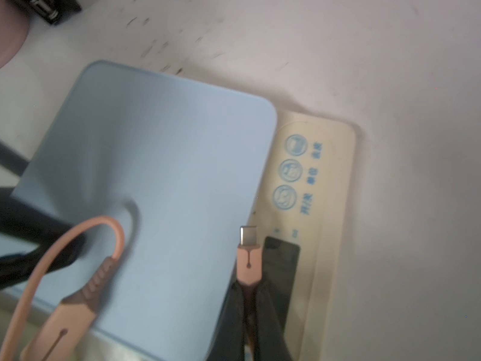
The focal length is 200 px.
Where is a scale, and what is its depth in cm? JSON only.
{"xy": [297, 213], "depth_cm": 12.4}
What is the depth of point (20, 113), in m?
0.161
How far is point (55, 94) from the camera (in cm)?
16.3
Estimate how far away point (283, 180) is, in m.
0.129
